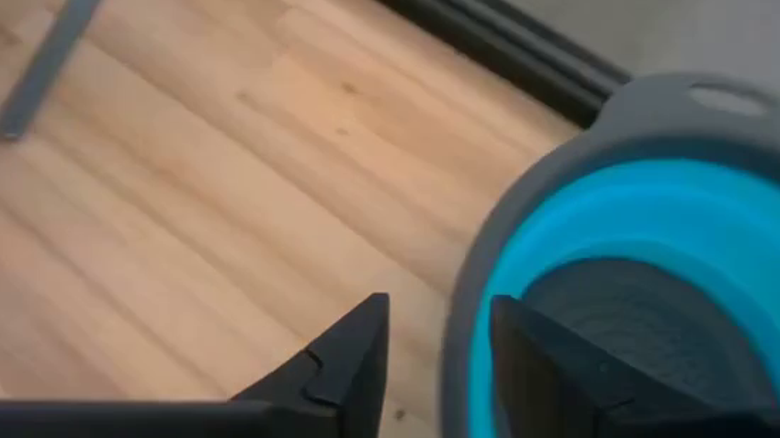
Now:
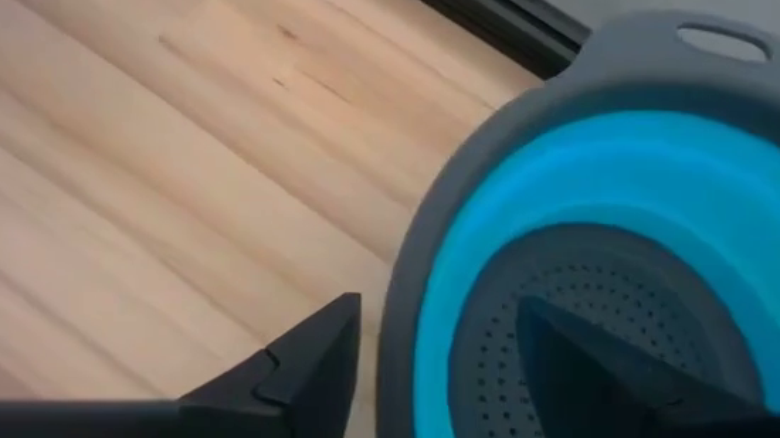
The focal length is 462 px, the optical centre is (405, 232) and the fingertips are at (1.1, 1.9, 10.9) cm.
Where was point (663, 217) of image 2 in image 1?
[684, 255]
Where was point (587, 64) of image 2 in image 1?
[614, 119]
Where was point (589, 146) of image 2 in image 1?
[620, 192]
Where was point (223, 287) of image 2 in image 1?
[291, 308]
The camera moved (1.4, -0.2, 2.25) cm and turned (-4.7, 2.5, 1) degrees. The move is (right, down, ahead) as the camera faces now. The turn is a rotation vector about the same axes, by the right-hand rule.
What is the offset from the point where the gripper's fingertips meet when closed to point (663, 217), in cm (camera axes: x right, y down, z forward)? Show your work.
Same point in image 1: (684, 255)
Lens distortion: small
Without the rotation = (684, 255) rotated by (4.7, -2.5, -1) degrees = (657, 212)
Disparity in x = 657 - 663 = -6 px, too small to triangulate
Depth by eye ≈ 17.2 cm
Right of the camera = (x - centre x) · depth / focal length = (663 - 405) · 17.2 / 462 = 9.6 cm
Down from the camera = (y - centre y) · depth / focal length = (217 - 232) · 17.2 / 462 = -0.6 cm
Offset = (right, down, depth) - fingertips = (9.6, -0.6, 17.2) - (1.1, 1.9, 10.9) = (8.5, -2.5, 6.3) cm
Between the fingers? no
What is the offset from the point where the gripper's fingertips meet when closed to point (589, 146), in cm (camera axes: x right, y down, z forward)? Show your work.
Same point in image 1: (620, 192)
Lens distortion: small
Without the rotation = (620, 192) rotated by (4.7, -2.5, -1) degrees = (597, 151)
Disparity in x = 597 - 589 = 8 px, too small to triangulate
Depth by eye ≈ 15.6 cm
Right of the camera = (x - centre x) · depth / focal length = (589 - 405) · 15.6 / 462 = 6.2 cm
Down from the camera = (y - centre y) · depth / focal length = (146 - 232) · 15.6 / 462 = -2.9 cm
Offset = (right, down, depth) - fingertips = (6.2, -2.9, 15.6) - (1.1, 1.9, 10.9) = (5.1, -4.8, 4.7) cm
Between the fingers? no
